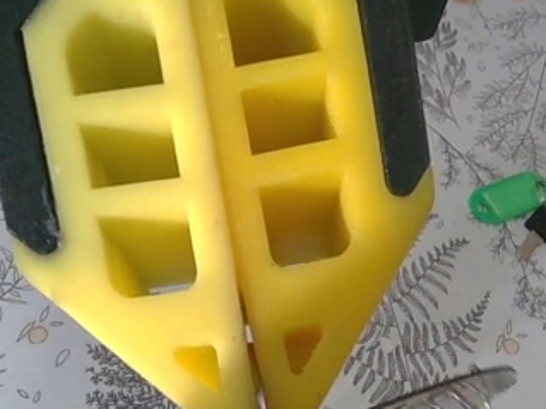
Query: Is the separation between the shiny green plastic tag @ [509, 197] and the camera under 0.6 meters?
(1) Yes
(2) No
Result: 1
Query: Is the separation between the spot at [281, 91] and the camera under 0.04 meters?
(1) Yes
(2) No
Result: 2
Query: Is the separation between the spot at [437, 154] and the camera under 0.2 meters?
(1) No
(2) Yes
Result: 1
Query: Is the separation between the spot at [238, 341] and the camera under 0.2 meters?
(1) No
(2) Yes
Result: 2
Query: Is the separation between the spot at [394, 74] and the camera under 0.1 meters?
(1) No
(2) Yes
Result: 2
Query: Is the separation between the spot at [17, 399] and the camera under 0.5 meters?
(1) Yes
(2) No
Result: 1
